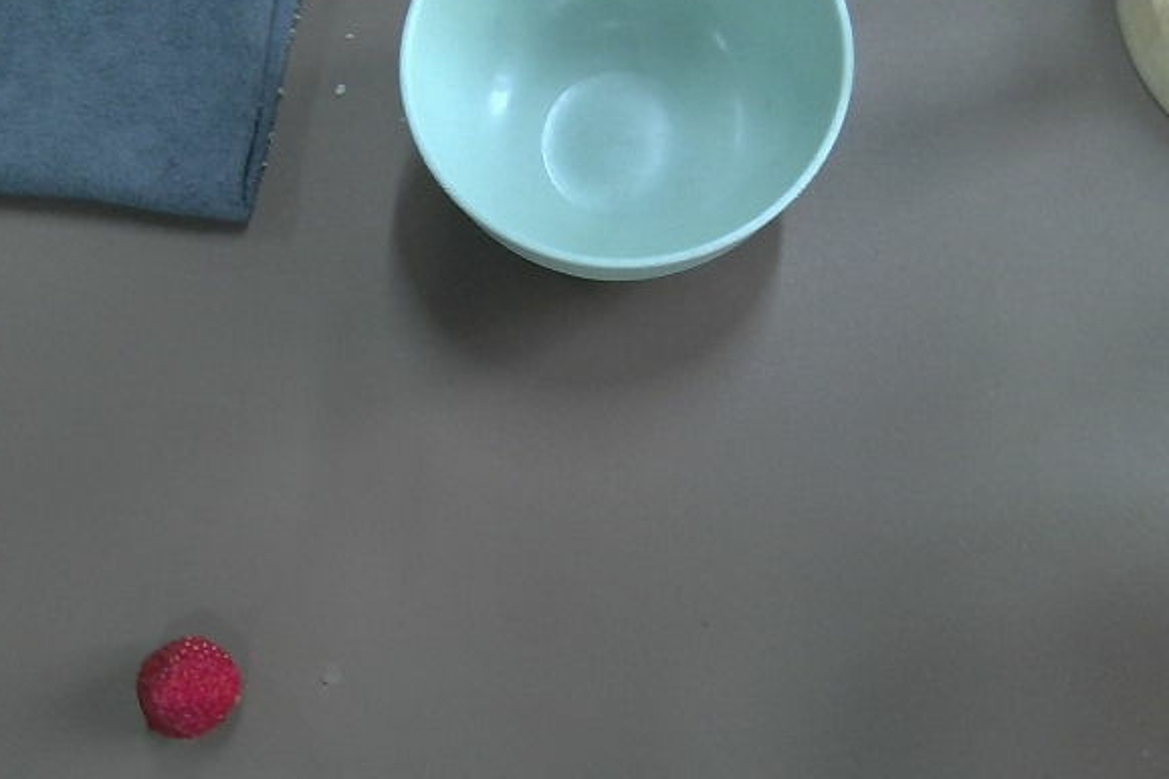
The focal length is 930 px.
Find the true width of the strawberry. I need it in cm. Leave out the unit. 3.1
